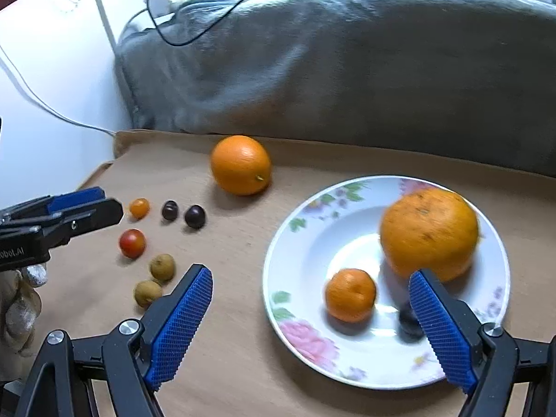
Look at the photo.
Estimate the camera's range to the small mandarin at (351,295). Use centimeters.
17.6

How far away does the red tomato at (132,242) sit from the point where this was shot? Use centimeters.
27.1

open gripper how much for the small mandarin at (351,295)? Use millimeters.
35

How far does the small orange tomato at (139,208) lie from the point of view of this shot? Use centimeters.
32.1

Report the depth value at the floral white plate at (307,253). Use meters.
0.227

